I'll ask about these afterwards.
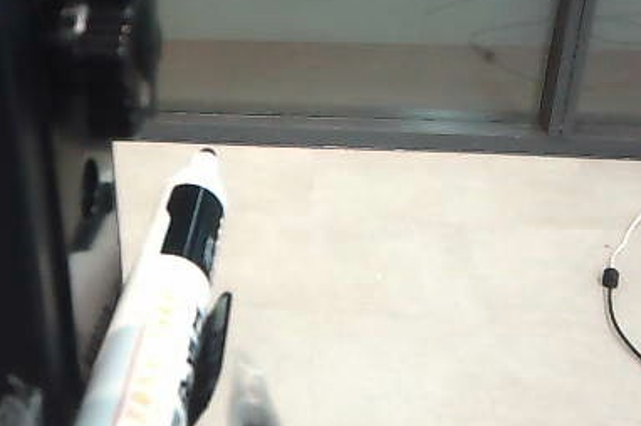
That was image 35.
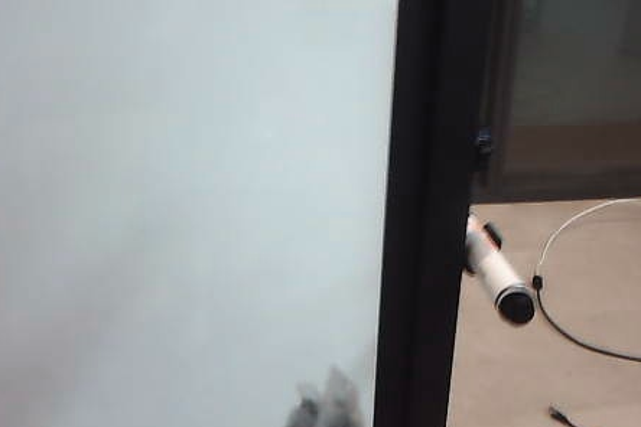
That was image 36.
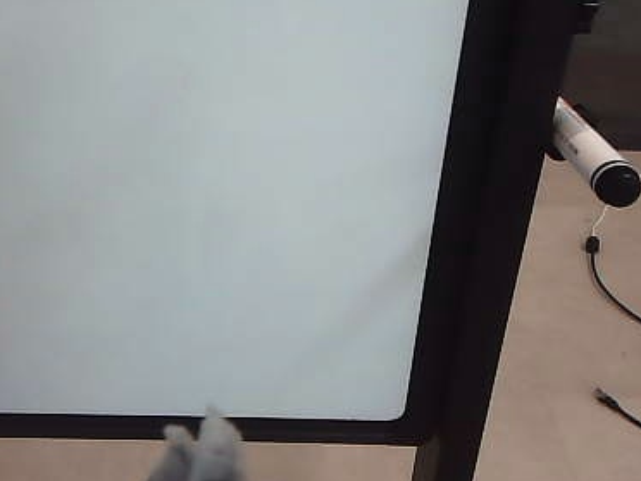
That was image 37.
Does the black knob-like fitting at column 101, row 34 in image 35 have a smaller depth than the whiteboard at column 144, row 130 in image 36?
yes
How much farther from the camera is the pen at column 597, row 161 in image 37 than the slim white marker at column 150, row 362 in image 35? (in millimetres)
169mm
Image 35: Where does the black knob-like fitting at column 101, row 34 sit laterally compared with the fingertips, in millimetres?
4mm left
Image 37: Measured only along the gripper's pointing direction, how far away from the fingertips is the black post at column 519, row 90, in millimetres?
207mm
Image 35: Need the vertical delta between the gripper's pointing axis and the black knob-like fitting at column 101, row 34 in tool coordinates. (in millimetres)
42mm up
